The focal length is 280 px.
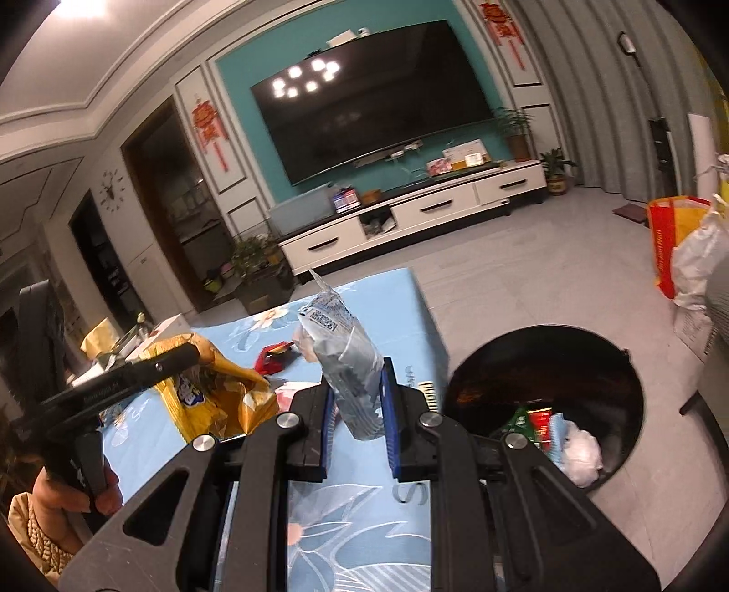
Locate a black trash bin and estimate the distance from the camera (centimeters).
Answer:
(547, 364), 29.7 centimeters

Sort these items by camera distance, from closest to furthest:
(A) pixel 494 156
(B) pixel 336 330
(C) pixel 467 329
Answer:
(B) pixel 336 330 → (C) pixel 467 329 → (A) pixel 494 156

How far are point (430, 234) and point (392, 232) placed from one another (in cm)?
27.4

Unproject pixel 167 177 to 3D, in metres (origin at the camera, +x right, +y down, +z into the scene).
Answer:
(-2.400, -1.471, 2.640)

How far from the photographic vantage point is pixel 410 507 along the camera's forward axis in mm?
185

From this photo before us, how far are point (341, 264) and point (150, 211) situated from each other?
2189 millimetres

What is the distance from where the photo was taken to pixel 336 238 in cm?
192.1

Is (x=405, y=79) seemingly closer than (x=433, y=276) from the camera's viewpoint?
No

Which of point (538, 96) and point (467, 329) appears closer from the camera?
point (467, 329)

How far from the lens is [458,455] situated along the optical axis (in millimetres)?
61

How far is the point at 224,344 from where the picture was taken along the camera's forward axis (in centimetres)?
63.0

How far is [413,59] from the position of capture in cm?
148.7

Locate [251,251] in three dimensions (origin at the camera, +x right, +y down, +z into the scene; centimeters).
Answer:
(-86.6, -35.5, 208.9)

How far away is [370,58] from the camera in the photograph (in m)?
1.506

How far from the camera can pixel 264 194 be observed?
2.080m

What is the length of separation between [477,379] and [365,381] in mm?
250

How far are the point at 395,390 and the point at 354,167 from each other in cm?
211.8

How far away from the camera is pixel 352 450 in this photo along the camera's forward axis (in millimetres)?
264
